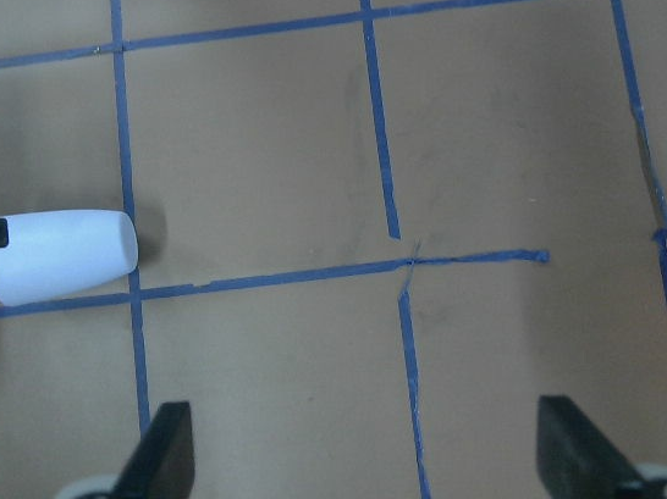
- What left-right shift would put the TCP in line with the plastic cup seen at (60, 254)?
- 226 millimeters left.
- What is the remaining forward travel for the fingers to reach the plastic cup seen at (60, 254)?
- Approx. 301 millimeters.
